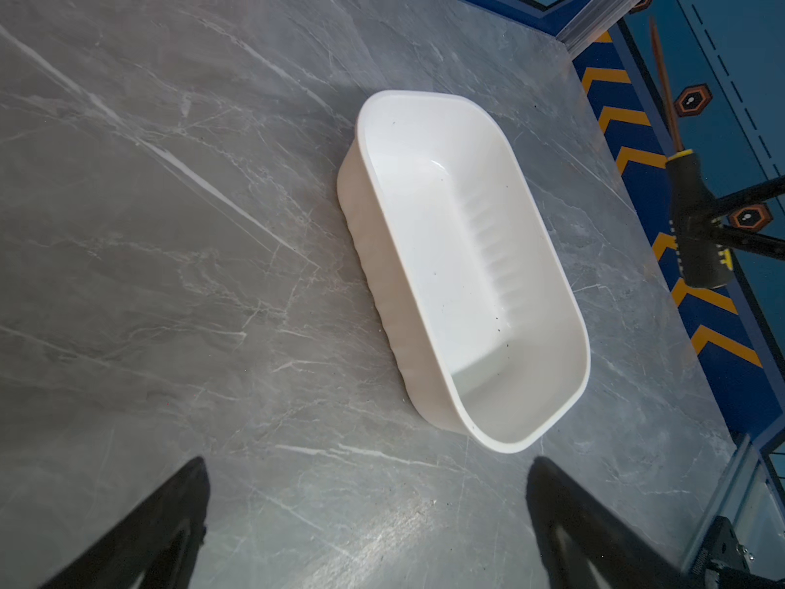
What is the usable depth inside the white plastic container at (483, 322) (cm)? 6 cm
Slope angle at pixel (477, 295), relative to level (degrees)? 1°
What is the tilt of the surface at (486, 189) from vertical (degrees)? 14°
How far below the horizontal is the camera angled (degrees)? 53°
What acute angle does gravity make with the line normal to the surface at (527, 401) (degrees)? 80°
